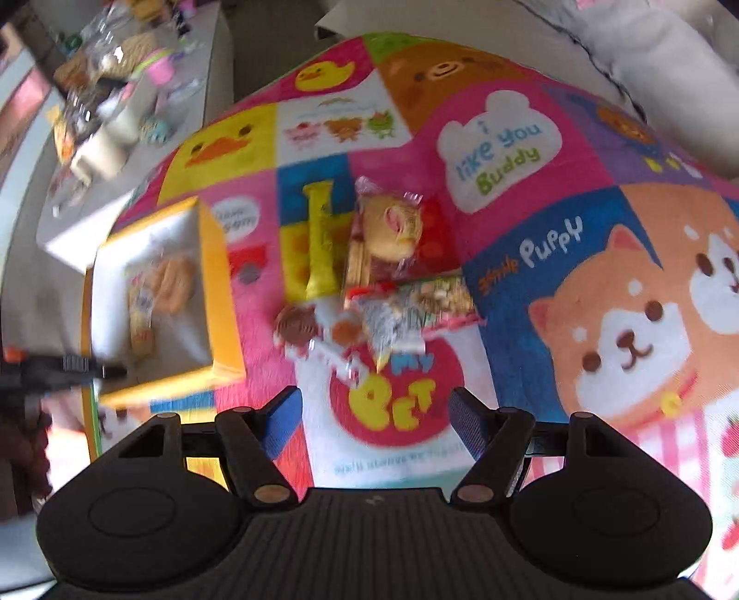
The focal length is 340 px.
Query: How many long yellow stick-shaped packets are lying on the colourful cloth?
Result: There is one long yellow stick-shaped packet on the cloth.
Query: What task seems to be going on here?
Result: Packaged snacks seem to be being sorted into a yellow-edged box.
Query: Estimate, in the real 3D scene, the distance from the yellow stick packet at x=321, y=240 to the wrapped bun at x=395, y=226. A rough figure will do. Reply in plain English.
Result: My estimate is 84 millimeters.
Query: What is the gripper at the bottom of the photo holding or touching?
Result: The gripper is open and isn't holding anything.
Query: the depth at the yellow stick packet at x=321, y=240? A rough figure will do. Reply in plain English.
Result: The yellow stick packet at x=321, y=240 sits about 356 millimeters away.
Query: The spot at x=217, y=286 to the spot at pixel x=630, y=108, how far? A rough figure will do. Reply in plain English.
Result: It comes to 879 millimeters.
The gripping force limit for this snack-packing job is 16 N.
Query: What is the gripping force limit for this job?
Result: 16 N
